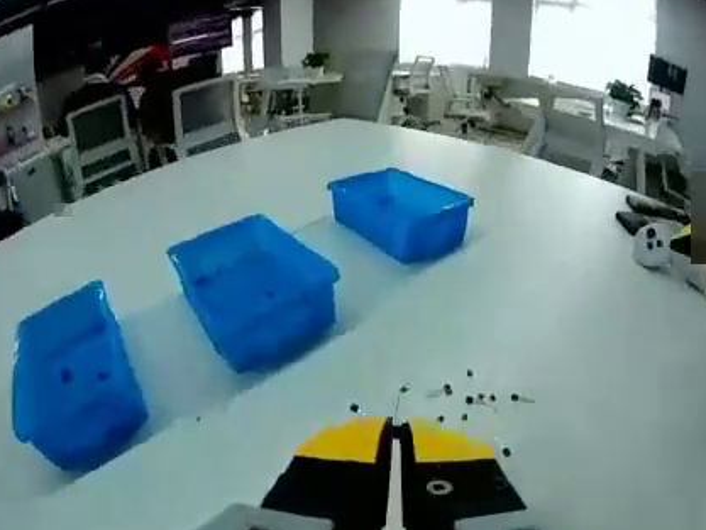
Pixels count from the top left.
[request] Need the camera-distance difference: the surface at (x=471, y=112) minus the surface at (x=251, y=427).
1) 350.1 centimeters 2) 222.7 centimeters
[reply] 1
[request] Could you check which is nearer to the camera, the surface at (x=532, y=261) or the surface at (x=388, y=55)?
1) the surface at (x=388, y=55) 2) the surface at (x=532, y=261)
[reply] 2
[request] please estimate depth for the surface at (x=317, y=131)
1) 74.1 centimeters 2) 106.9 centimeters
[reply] 2
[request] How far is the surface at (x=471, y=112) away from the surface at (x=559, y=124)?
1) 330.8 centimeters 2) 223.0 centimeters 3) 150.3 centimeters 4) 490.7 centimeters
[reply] 2
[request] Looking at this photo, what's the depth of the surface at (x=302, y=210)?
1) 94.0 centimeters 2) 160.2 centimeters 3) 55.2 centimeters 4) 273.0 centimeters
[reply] 3
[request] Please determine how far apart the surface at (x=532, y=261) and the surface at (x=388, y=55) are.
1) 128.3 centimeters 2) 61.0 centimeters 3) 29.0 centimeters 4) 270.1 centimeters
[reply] 1
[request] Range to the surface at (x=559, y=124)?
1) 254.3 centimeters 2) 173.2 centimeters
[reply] 2
